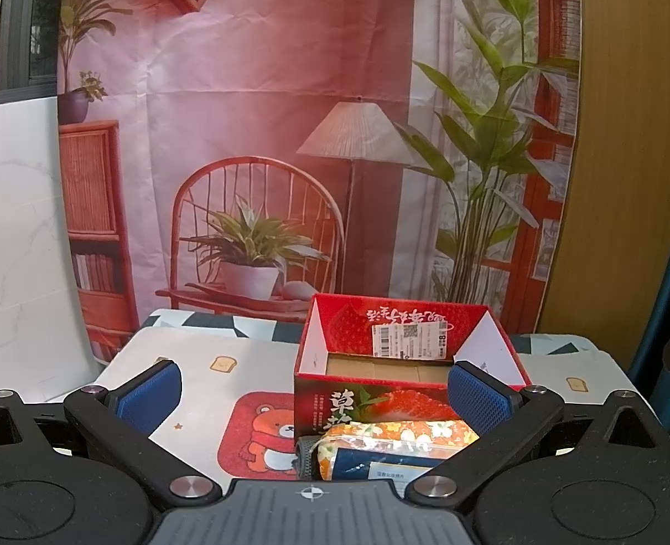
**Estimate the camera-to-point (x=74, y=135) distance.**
0.854 m

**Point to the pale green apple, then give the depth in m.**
There isn't a pale green apple in this view.

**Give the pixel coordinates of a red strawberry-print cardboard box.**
(x=403, y=369)

